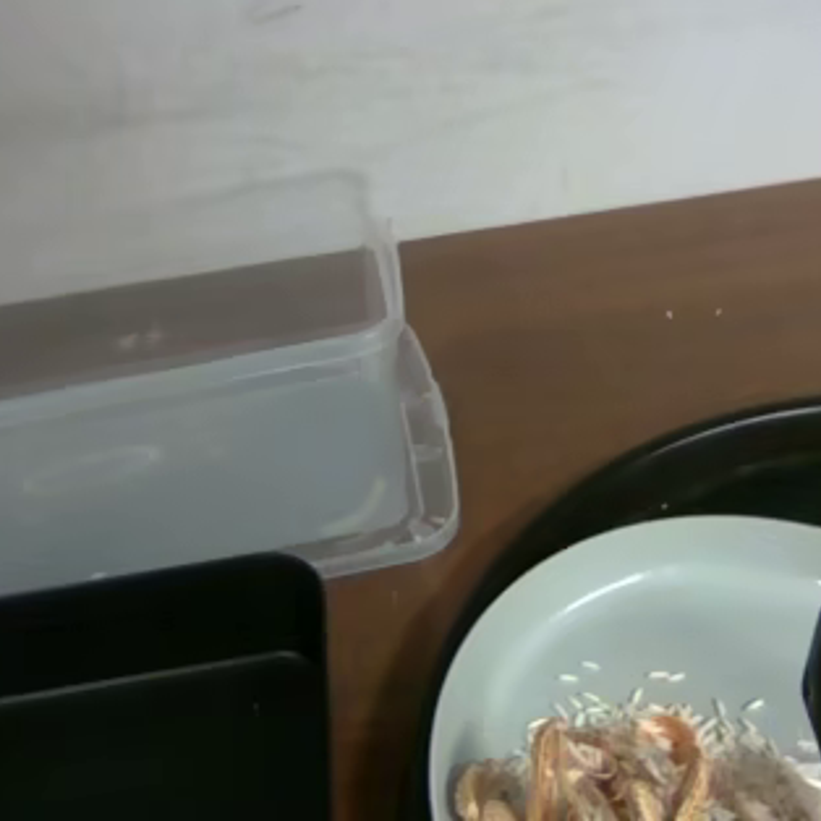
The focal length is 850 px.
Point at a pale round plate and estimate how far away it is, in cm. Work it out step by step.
Position in the image: (688, 597)
Edges: (772, 521), (792, 753)
Span in pixels = sqrt((792 - 772)^2 + (753 - 521)^2) = 233 px
Real span ≈ 7.9 cm
Distance = focal length * real span / span in pixels = 850 * 7.9 / 233 = 28.8 cm
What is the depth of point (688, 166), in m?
0.61
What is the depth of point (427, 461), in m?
0.39
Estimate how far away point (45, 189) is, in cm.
58.6
